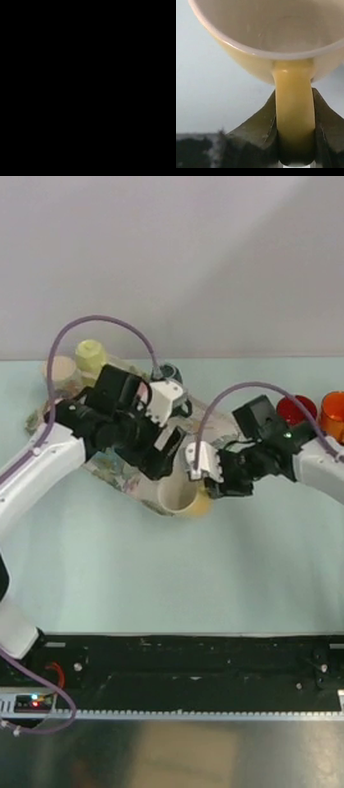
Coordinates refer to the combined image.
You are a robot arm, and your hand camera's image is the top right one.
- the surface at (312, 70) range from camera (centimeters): 10
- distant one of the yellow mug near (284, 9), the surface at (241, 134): yellow mug near (284, 9)
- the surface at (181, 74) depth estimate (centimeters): 25
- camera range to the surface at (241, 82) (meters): 0.26
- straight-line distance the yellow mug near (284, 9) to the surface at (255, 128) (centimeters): 10
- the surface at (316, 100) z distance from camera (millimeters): 114
